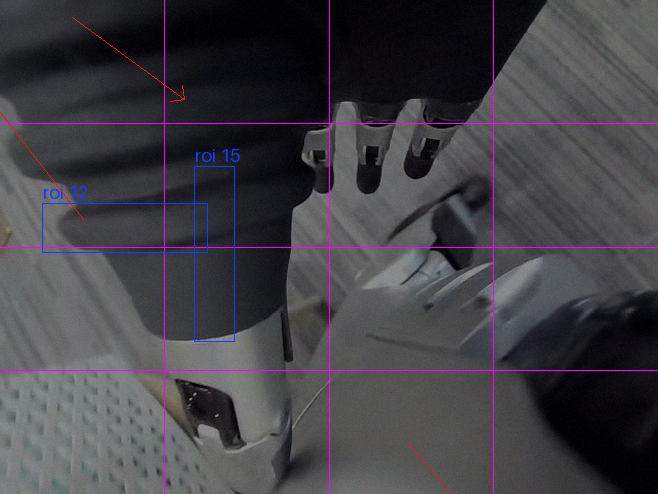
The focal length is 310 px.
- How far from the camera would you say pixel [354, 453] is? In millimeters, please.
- 120 millimeters
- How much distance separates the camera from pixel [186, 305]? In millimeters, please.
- 62 millimeters
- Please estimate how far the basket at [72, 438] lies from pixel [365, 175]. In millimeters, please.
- 227 millimeters
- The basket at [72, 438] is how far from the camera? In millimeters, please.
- 173 millimeters
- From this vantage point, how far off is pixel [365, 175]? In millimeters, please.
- 183 millimeters
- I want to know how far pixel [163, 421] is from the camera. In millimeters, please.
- 220 millimeters
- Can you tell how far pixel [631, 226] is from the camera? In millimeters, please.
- 460 millimeters
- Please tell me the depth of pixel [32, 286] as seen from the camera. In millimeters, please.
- 1036 millimeters
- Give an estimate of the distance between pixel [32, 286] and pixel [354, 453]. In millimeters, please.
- 1350 millimeters
